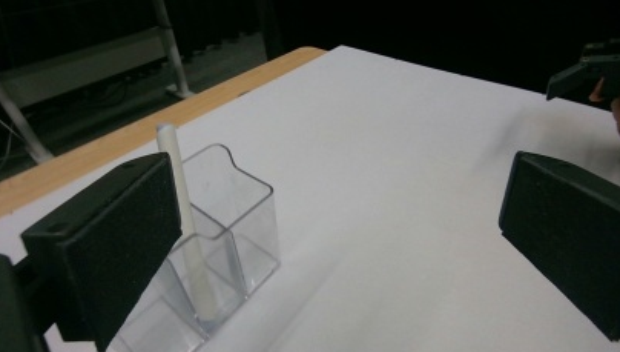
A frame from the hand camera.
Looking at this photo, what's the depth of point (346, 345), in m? 0.238m
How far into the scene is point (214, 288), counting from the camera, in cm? 22.2cm
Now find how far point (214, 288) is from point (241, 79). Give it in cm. 47.8cm
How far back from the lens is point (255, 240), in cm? 23.7cm
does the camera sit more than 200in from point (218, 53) No
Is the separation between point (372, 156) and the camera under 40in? Yes
